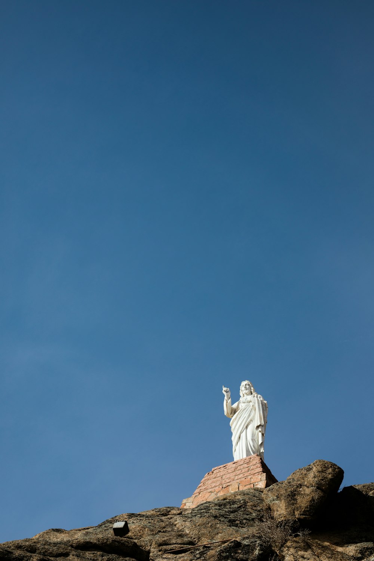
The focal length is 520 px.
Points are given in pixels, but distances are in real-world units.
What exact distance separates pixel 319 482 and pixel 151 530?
3469mm

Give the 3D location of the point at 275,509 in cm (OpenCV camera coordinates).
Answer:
(172, 444, 1009)

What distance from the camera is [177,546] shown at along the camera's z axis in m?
9.69

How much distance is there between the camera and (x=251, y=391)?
58.9 ft

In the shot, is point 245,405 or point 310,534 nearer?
point 310,534

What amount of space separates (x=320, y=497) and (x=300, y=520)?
55 cm

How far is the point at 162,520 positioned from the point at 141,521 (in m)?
0.45

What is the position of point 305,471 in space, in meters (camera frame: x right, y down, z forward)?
(2.34, 3.78, 10.30)

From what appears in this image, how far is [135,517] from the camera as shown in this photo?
11.3 metres

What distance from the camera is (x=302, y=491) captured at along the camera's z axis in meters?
9.91

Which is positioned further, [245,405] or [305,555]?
[245,405]

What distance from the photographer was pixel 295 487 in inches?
396

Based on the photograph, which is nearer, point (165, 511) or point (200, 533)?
point (200, 533)

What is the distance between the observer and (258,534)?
9305mm

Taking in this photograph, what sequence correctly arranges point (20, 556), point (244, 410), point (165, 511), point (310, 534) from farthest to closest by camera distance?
point (244, 410)
point (165, 511)
point (310, 534)
point (20, 556)

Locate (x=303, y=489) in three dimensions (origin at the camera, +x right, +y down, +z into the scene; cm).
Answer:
(222, 398, 995)

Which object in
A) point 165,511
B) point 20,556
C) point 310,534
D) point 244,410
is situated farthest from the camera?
point 244,410

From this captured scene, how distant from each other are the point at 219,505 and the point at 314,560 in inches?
112

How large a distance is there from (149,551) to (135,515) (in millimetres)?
1855

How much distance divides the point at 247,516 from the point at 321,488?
1655 millimetres

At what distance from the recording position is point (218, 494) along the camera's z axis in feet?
44.9

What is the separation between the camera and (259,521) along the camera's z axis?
1016 centimetres

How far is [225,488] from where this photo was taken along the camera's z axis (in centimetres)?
1387
